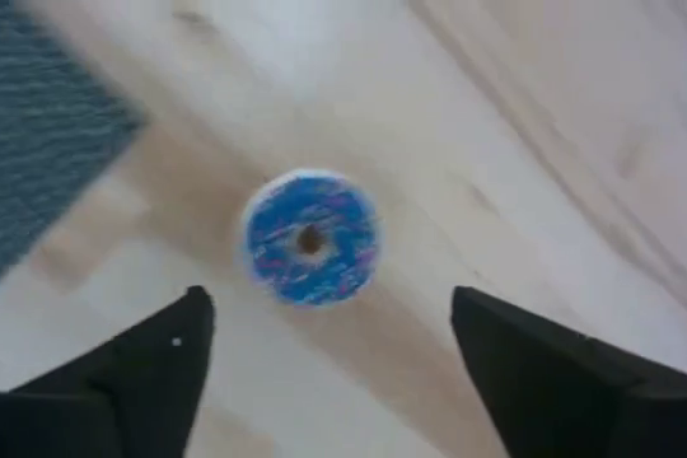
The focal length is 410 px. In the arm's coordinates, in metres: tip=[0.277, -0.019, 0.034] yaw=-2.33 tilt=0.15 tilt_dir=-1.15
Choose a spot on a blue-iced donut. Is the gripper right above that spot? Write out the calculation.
Blue-iced donut: at (309, 239)
Where the gripper would land: (320, 265)
Offset right in the image ~ -0.004 m
Offset up in the image ~ 0.009 m
Image right, in the arm's axes = (cos(yaw), sin(yaw)) = (cos(-2.33), sin(-2.33)) = (-0.688, -0.725)
Image up, in the arm's axes = (-sin(yaw), cos(yaw)) = (0.725, -0.688)
Move = offset right * image right + offset up * image up = -0.004 * (-0.688, -0.725) + 0.009 * (0.725, -0.688) = (0.009, -0.003) m
Goal = tip + move = (0.277, -0.019) + (0.009, -0.003) = (0.286, -0.022) m
Distance to move = sqrt(0.009**2 + (-0.003)**2) = 0.009 m
Lined up (within 0.02 m)? 0.009 < 0.02, so yes
